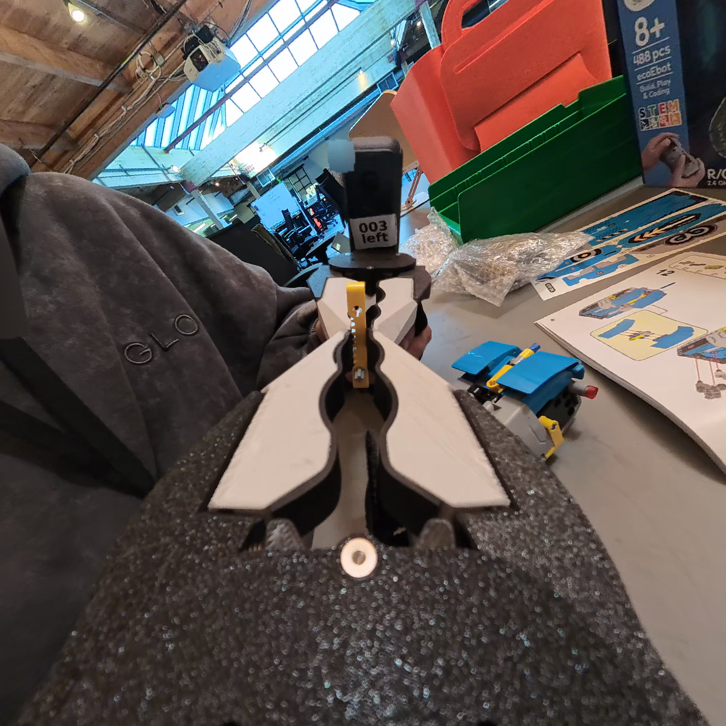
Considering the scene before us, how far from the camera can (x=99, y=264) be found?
273 mm

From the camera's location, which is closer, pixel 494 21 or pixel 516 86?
pixel 494 21

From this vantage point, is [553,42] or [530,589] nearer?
[530,589]

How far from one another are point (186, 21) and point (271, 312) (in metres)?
5.181

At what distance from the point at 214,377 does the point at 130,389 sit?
0.255ft

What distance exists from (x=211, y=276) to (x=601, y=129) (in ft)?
1.640

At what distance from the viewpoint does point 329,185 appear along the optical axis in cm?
267.0

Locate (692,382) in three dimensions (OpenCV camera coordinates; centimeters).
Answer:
(17.9, 1.0, 16.5)

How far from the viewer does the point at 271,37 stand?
4.759 m

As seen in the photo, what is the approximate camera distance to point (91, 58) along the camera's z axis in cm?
348.9

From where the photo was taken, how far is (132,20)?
11.074 ft

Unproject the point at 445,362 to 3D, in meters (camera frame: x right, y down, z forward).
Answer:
(0.087, 0.000, 0.320)

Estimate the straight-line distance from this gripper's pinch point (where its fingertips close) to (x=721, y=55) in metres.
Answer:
0.380

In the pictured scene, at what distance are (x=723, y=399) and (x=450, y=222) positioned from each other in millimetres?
440

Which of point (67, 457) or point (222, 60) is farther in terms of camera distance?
point (222, 60)

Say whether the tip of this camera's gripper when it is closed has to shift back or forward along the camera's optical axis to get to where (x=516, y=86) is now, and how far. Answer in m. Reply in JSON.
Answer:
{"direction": "forward", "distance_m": 0.359}

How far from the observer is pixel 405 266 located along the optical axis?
23.7 centimetres

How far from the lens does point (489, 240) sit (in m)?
0.387

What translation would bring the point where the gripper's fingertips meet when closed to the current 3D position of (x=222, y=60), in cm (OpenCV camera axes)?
(-159.4, -341.7, 330.5)

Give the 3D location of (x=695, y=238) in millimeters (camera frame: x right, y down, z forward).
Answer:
(294, -110, 269)

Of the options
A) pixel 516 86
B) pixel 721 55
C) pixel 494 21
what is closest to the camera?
pixel 721 55

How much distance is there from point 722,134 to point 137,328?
0.560m

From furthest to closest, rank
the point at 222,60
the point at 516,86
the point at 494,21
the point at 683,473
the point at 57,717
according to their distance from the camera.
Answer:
the point at 222,60 → the point at 516,86 → the point at 494,21 → the point at 683,473 → the point at 57,717

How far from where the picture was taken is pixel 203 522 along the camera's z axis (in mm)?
60

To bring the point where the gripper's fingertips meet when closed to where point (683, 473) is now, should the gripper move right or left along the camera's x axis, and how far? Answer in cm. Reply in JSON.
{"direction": "right", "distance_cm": 16.2}

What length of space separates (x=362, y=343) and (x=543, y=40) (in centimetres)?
67.0

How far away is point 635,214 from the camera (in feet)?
1.123
